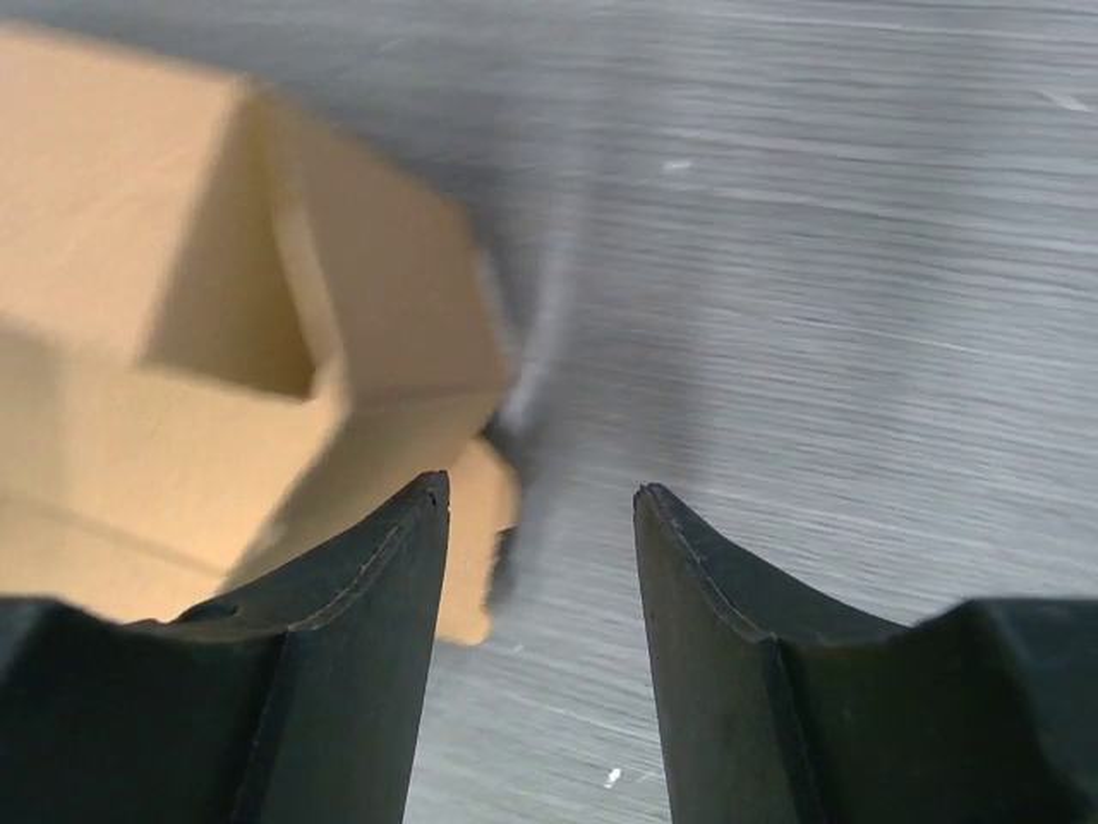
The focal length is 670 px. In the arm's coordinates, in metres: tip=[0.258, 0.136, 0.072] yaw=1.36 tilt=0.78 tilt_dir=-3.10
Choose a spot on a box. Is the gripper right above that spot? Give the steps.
Box: at (206, 344)
Spot straight below the gripper: (588, 447)
Error right in the picture ≈ -0.048 m
Error up in the picture ≈ 0.034 m
Picture right, in the arm's axes = (cos(yaw), sin(yaw)) = (cos(1.36), sin(1.36)) = (0.209, 0.978)
Picture up, in the arm's axes = (-sin(yaw), cos(yaw)) = (-0.978, 0.209)
Move = error right × picture right + error up × picture up = -0.048 × (0.209, 0.978) + 0.034 × (-0.978, 0.209) = (-0.043, -0.040) m
New position = tip + move = (0.258, 0.136) + (-0.043, -0.040) = (0.215, 0.096) m
Distance to move = √((-0.043)² + (-0.040)²) = 0.059 m
Lined up (within 0.02 m)? 0.059 ≥ 0.02, so no
